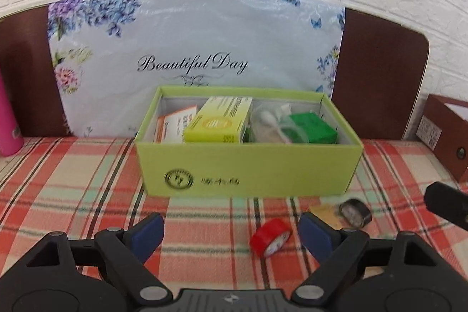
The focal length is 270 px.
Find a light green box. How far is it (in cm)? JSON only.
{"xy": [249, 172], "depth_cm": 31.8}
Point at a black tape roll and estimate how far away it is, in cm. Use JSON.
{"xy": [356, 213], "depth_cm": 30.6}
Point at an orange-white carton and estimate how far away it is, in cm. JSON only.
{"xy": [174, 128], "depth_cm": 36.6}
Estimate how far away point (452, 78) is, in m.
0.449
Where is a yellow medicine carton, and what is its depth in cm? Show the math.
Position in the image: (219, 126)
Edges: (191, 119), (248, 120)
Size in the image = √((248 − 191)² + (120 − 119)²) = 57 px
Actual size ≈ 7.1 cm
Depth = focal length × actual size ÷ size in the image = 270 × 7.1 ÷ 57 = 33.6 cm
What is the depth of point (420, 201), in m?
0.349
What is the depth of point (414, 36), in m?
0.377
